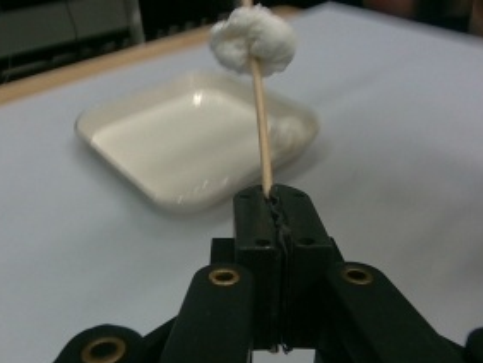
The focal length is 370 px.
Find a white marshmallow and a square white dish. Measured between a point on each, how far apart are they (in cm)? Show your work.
White marshmallow: at (256, 33), depth ≈ 17.0 cm
Square white dish: at (173, 134), depth ≈ 30.6 cm
Offset across the image ≈ 6.3 cm
Depth offset = 30.6 - 17.0 = 13.6 cm
Total distance = √(offset across the image² + depth offset²) = √(6.3² + 13.6²) = 15.0 cm
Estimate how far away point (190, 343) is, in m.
0.056
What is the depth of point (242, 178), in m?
0.245
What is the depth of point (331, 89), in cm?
36.7
